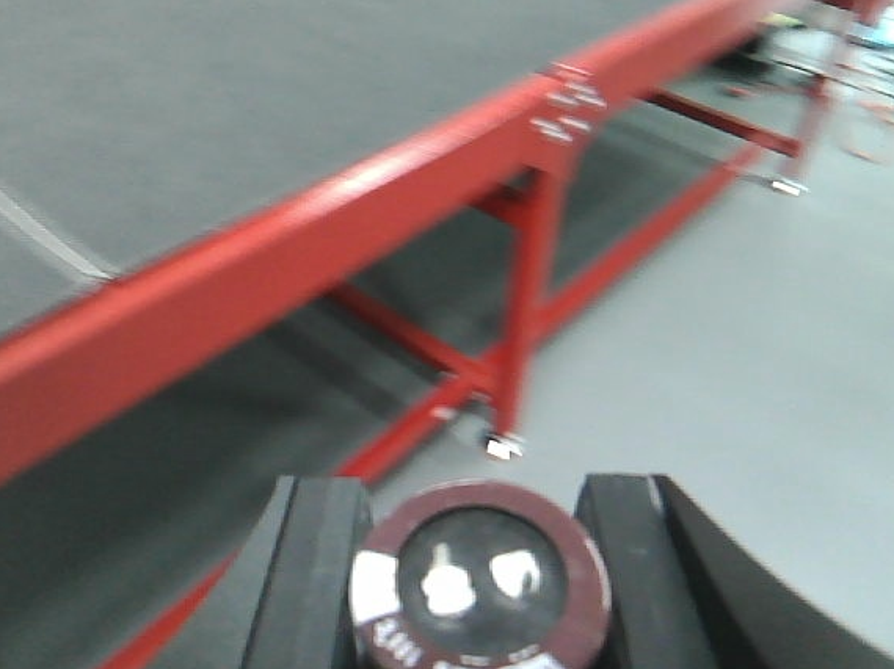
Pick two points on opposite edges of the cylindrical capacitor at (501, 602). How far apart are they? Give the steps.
Actual span ≈ 3.0 cm
Opposite edges: (350, 602), (609, 602)
Apparent span = 609 − 350 = 259 px
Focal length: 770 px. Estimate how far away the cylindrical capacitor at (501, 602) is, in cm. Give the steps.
Depth = focal length × actual span / apparent span = 770 × 3.0 / 259 = 8.9 cm
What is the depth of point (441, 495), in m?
0.10
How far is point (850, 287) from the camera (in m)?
1.85
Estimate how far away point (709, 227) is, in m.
2.01
